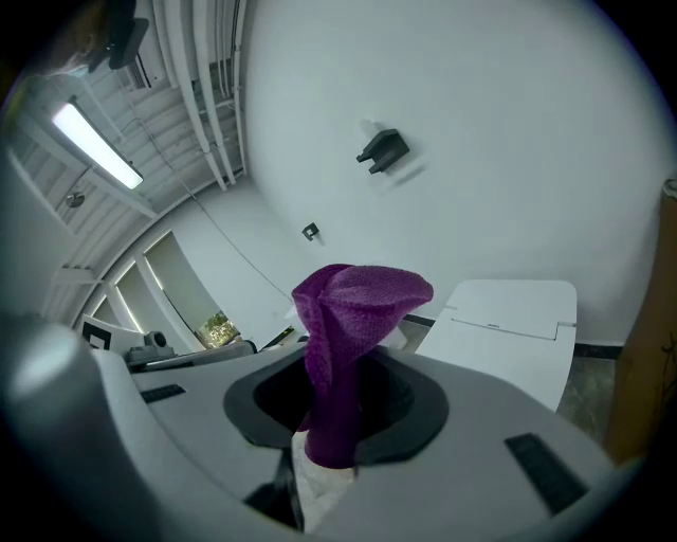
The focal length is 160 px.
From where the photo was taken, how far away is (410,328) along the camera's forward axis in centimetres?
121.1

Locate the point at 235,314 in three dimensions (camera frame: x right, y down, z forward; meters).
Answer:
(-1.554, 0.713, 2.114)

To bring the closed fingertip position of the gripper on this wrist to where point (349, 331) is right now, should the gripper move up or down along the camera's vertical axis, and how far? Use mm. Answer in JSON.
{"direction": "up", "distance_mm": 18}

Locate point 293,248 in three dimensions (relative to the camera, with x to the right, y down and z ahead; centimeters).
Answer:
(-71.6, -30.5, 247.2)

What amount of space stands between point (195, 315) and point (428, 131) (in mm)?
3179

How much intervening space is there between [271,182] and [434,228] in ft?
5.866

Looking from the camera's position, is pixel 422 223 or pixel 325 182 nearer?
pixel 422 223

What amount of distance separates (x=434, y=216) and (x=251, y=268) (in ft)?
7.849

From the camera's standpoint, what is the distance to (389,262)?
0.966m

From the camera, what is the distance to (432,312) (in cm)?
93.1

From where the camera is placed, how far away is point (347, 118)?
21.16 inches

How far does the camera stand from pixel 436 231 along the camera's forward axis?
1.945 ft

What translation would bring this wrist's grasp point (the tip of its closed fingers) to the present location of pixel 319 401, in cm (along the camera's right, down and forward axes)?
(-0.4, 2.6, -2.9)

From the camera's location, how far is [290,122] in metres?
0.786

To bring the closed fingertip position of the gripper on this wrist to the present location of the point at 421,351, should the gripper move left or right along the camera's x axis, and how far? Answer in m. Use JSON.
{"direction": "right", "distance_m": 0.256}

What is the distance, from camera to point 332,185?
3.021 ft

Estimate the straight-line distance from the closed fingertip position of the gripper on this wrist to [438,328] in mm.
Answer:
484

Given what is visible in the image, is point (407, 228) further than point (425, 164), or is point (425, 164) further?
point (407, 228)

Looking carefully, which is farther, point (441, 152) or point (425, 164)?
point (425, 164)

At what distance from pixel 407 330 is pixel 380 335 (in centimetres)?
134.5

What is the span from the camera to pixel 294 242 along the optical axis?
2422mm

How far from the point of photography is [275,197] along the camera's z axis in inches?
72.96

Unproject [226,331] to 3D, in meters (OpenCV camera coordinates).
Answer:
(-1.762, 1.015, 2.126)

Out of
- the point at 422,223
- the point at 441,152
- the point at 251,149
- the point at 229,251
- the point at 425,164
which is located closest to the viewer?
the point at 441,152

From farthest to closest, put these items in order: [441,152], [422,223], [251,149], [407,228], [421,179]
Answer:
[251,149] > [407,228] > [422,223] > [421,179] > [441,152]

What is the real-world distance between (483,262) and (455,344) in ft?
1.163

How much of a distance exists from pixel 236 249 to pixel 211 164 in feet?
3.982
